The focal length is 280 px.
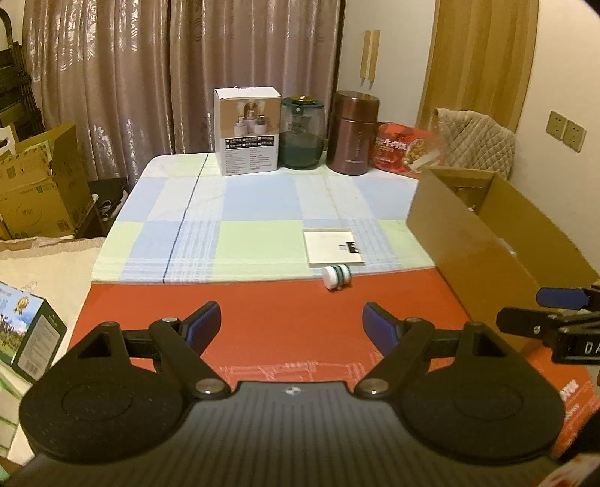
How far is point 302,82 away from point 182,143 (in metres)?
0.717

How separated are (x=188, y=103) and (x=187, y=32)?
383mm

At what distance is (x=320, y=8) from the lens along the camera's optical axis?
1.085 m

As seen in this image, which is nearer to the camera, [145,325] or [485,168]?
[145,325]

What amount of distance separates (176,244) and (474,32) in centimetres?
97.1

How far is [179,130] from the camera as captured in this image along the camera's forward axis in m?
1.307

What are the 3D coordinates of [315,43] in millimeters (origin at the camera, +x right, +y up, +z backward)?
(117, 1034, -1220)

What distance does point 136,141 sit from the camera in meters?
1.341

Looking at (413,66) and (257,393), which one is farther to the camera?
(413,66)

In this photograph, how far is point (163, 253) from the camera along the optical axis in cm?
41.2

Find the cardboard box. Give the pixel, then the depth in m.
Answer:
(484, 244), 0.313 m

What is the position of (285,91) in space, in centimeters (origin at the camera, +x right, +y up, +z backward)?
(-3.8, 76.3, -131.9)

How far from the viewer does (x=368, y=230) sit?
19.53 inches

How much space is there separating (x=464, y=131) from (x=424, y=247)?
510 mm

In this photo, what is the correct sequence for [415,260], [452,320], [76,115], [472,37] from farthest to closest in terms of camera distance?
[76,115] > [472,37] > [415,260] > [452,320]

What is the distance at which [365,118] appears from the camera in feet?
1.901

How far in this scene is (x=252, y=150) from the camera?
589 millimetres

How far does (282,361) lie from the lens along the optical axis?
0.297 meters
